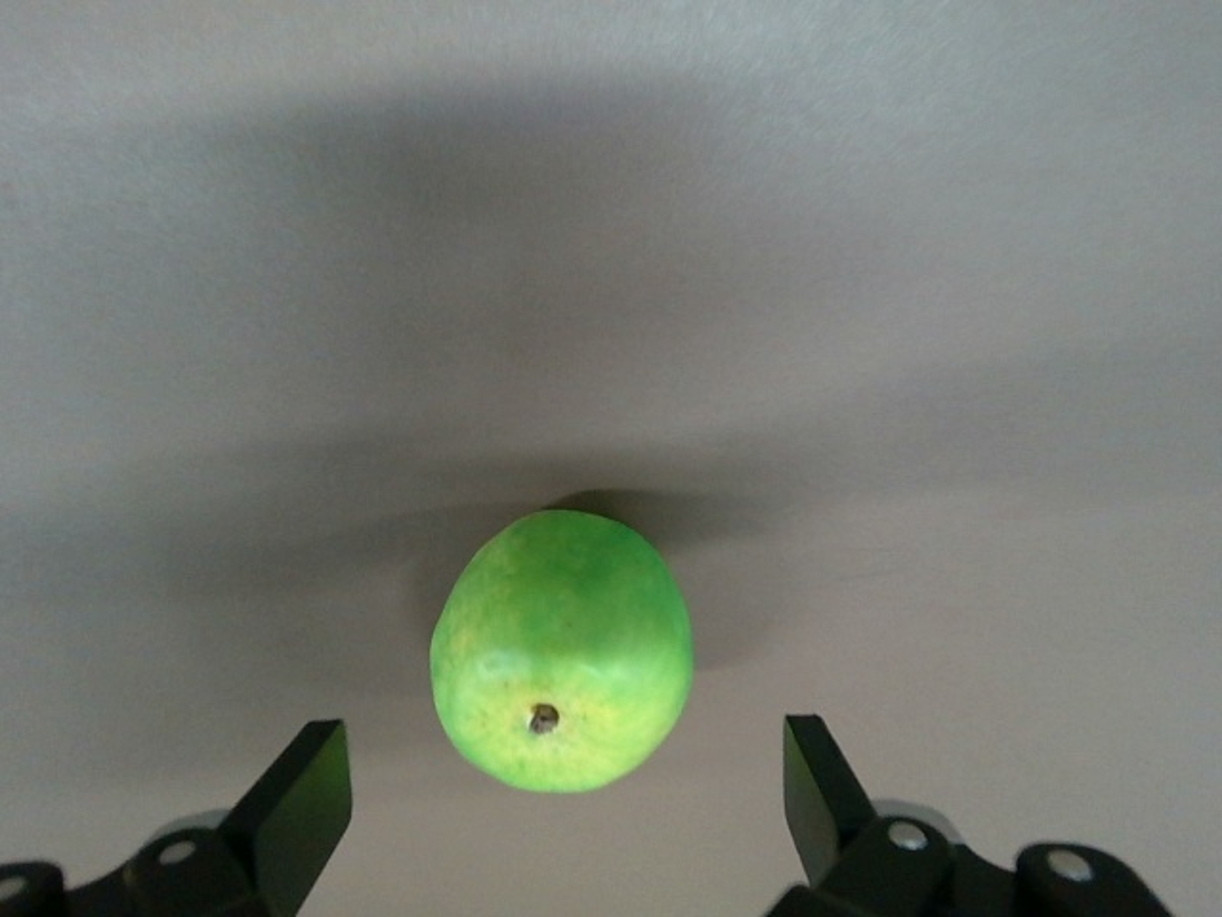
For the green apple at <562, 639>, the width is 7.6 cm.
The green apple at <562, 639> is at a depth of 20.0 cm.
